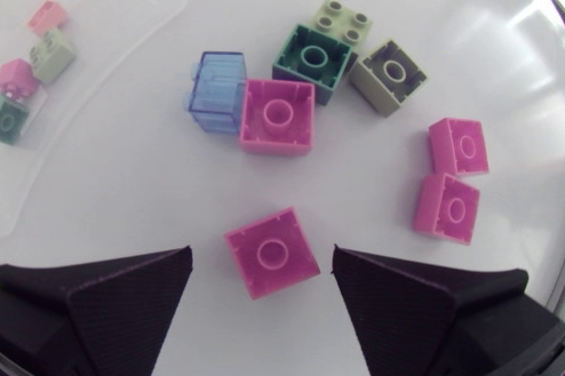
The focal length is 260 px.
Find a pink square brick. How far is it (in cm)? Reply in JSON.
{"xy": [268, 245], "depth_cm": 11.1}
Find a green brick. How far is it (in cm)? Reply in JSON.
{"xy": [60, 47], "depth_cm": 11.9}
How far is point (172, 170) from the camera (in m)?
0.131
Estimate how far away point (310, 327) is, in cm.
12.3
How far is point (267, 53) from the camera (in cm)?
13.6
